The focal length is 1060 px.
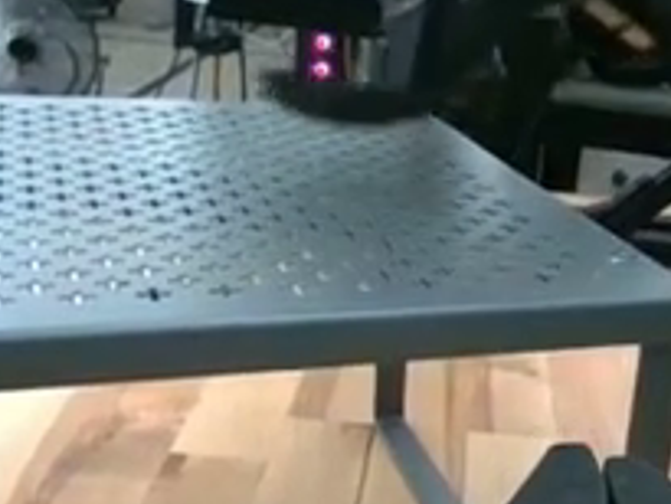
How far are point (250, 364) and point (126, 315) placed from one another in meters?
0.028

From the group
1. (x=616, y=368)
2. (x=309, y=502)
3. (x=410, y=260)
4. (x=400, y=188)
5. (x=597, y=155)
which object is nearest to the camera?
(x=410, y=260)

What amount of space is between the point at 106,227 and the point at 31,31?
293.5 cm

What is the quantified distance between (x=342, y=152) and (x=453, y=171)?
0.041 metres

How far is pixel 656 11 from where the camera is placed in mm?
398

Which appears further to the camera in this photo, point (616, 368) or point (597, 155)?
point (597, 155)

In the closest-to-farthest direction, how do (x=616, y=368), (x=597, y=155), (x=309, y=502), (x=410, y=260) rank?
(x=410, y=260)
(x=309, y=502)
(x=616, y=368)
(x=597, y=155)

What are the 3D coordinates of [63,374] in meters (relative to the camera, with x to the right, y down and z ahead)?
(-0.054, 0.025, 0.228)

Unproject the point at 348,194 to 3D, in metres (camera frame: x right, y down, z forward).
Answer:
(0.005, -0.017, 0.325)

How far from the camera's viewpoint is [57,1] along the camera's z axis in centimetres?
305.4

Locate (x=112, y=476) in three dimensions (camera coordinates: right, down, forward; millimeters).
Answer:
(-91, 95, 463)

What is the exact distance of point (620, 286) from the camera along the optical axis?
0.266 m

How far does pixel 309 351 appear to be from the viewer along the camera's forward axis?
0.238 metres

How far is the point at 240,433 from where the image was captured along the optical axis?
0.503 m

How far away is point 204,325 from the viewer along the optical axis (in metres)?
0.233

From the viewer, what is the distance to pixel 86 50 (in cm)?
309.7

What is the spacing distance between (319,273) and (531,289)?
0.053 metres

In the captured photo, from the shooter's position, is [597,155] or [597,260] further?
[597,155]

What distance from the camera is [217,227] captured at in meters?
0.293

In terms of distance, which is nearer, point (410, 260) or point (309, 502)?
point (410, 260)

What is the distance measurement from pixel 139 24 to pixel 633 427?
11.499ft

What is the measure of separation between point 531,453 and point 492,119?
1.197 feet

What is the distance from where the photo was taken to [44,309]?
9.31 inches
